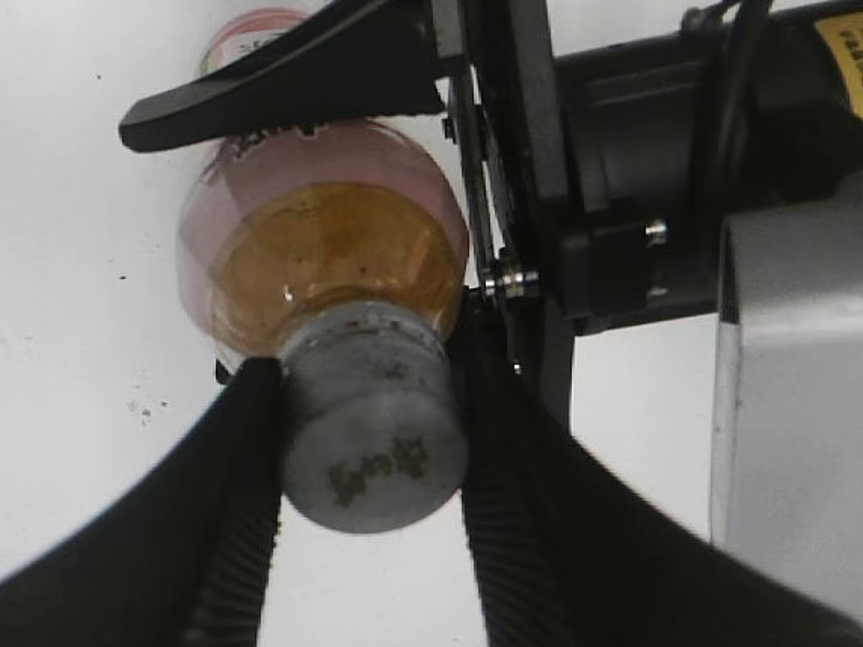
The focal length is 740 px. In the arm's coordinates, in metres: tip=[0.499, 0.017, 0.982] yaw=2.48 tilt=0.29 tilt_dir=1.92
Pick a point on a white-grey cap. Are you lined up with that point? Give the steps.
White-grey cap: pixel (374, 457)
Going straight down, the gripper lands at: (376, 418)
Offset right in the picture ≈ -0.004 m
Offset up in the picture ≈ 0.008 m (as if seen from straight overhead; perspective puts the point's pixel below the landing spot)
Picture right, in the arm's axes = (cos(yaw), sin(yaw)) = (cos(2.48), sin(2.48)) = (-0.789, 0.614)
Picture up, in the arm's axes = (-sin(yaw), cos(yaw)) = (-0.614, -0.789)
Move = offset right × picture right + offset up × picture up = -0.004 × (-0.789, 0.614) + 0.008 × (-0.614, -0.789) = (-0.002, -0.009) m
New position = tip + move = (0.499, 0.017) + (-0.002, -0.009) = (0.497, 0.008) m
Length of the move = √((-0.002)² + (-0.009)²) = 0.009 m
Lined up (within 0.02 m)? 0.009 < 0.02, so yes
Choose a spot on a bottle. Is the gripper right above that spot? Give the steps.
Bottle: pixel (325, 231)
Going straight down, the gripper lands at: (376, 418)
Offset right in the picture ≈ -0.002 m
Offset up in the picture ≈ 0.021 m
Picture right, in the arm's axes = (cos(yaw), sin(yaw)) = (cos(2.48), sin(2.48)) = (-0.789, 0.614)
Picture up, in the arm's axes = (-sin(yaw), cos(yaw)) = (-0.614, -0.789)
Move = offset right × picture right + offset up × picture up = -0.002 × (-0.789, 0.614) + 0.021 × (-0.614, -0.789) = (-0.011, -0.018) m
New position = tip + move = (0.499, 0.017) + (-0.011, -0.018) = (0.488, -0.001) m
Length of the move = √((-0.011)² + (-0.018)²) = 0.021 m
Lined up (within 0.02 m)? 0.021 ≥ 0.02, so no
